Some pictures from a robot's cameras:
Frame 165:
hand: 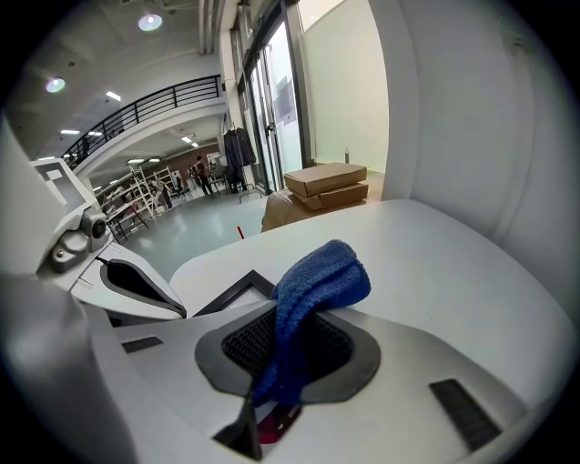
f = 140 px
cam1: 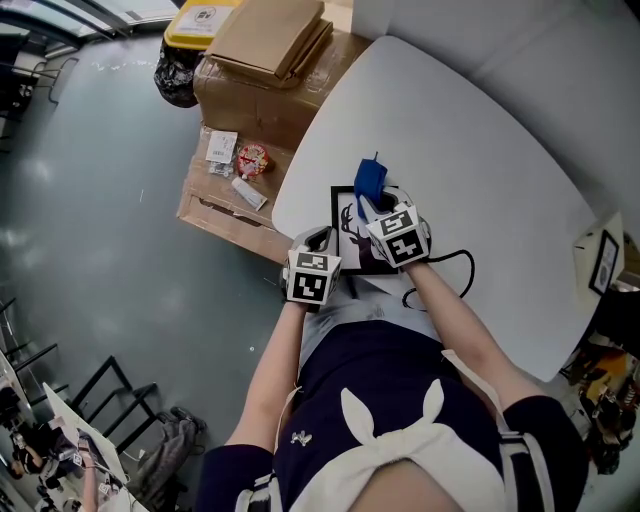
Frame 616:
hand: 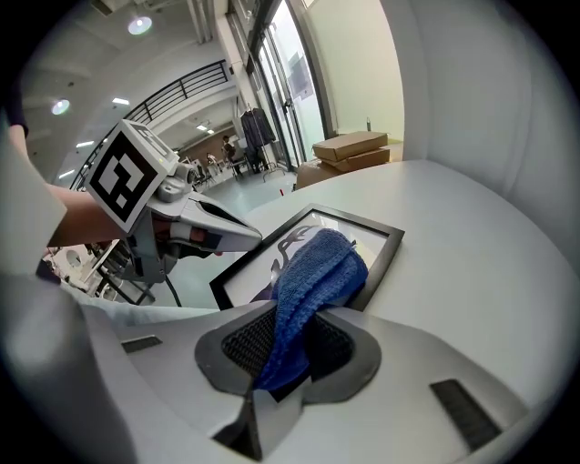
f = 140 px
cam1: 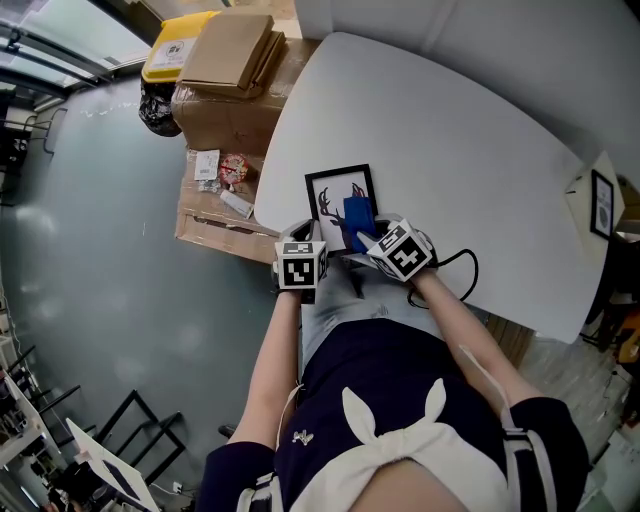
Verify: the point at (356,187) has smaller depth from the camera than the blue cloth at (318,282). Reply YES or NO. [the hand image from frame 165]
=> NO
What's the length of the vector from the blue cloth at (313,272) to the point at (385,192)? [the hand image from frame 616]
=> Close to 233 mm.
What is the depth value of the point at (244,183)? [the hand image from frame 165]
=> Approximately 3086 mm.
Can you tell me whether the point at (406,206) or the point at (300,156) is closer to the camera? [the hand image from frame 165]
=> The point at (406,206), I think.
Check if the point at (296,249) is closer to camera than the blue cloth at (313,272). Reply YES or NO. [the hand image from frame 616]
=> NO
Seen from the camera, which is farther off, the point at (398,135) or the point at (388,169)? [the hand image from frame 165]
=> the point at (388,169)
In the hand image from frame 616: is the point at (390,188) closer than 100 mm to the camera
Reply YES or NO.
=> NO
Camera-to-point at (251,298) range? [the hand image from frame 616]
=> Estimated at 137 mm.
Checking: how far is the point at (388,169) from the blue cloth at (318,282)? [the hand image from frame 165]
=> About 439 mm apart.
